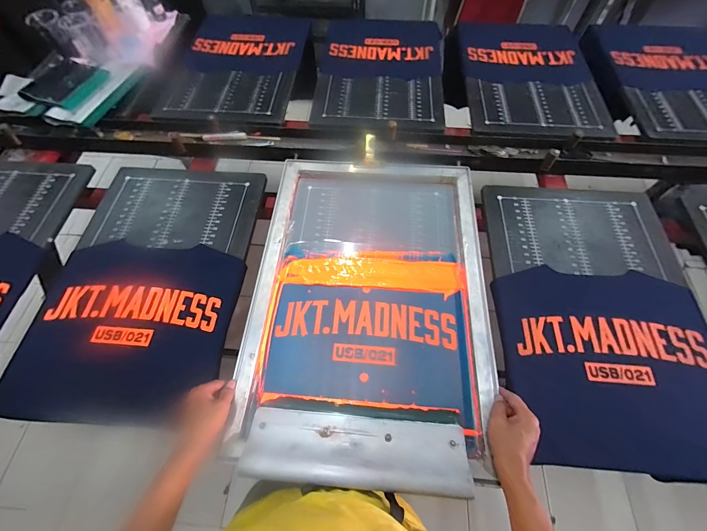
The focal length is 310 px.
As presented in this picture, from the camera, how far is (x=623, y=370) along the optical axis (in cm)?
56.2

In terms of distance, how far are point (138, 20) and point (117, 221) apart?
82.5cm

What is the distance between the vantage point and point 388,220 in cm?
72.2

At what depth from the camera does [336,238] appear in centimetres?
70.9

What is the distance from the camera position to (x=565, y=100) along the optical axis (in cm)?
89.5

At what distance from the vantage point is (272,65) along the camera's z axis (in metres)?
1.012

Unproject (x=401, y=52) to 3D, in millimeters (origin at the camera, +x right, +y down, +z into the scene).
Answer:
(158, -708, 1019)

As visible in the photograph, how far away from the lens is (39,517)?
3.706 ft

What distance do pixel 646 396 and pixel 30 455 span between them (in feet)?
6.382

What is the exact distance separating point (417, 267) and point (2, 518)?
5.673 feet

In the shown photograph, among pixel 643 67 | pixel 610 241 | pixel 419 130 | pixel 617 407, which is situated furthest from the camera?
pixel 643 67

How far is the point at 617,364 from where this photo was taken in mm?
570

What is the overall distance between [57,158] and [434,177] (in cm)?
103.9

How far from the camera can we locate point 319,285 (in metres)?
0.649

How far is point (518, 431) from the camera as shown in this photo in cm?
45.6

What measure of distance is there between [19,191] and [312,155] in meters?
0.738

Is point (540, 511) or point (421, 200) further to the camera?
point (421, 200)

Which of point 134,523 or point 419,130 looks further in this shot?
point 419,130

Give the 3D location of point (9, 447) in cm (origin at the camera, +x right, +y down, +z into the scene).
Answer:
(-131.5, 69.6, 117.2)

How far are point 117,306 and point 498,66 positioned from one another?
125.2cm

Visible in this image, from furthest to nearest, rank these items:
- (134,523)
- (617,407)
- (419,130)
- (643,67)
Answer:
(643,67)
(419,130)
(617,407)
(134,523)

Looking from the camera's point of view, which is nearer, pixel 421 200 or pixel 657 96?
pixel 421 200

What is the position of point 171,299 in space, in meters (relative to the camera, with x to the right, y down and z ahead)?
(-0.380, 0.070, 0.638)
